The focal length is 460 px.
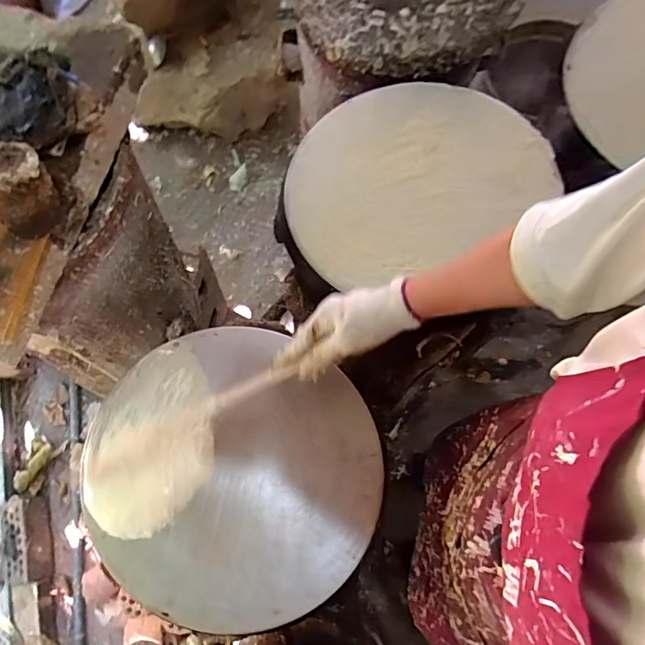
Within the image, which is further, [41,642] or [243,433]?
[41,642]

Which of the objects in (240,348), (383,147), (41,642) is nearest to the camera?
(240,348)

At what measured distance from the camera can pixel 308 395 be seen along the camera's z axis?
59.8 cm

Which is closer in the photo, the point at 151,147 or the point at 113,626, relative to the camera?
the point at 113,626

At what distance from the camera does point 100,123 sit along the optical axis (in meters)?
0.63

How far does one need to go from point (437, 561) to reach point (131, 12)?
5.930 ft

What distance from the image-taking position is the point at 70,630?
1124mm

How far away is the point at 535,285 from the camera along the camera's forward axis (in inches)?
18.56

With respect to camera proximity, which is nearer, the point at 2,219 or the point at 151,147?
the point at 2,219

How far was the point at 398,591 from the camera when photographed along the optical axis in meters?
1.24

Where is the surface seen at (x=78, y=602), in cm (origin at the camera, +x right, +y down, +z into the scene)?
(-71.7, 81.8, 115.6)

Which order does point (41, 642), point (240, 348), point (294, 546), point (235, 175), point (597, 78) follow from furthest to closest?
point (235, 175), point (41, 642), point (597, 78), point (240, 348), point (294, 546)

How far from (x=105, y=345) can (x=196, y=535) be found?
1.362 ft

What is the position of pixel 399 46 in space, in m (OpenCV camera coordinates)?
(0.112, -0.436, 0.881)

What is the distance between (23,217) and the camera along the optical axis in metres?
0.53

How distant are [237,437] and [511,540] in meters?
0.34

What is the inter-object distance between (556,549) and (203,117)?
1753 millimetres

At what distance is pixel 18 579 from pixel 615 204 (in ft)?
5.07

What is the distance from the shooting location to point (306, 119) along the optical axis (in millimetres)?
1219

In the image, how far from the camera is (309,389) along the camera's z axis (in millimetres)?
599

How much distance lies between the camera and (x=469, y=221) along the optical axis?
0.74 metres

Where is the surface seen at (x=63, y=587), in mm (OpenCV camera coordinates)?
(-767, 781, 1168)

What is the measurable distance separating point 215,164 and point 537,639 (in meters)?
1.76
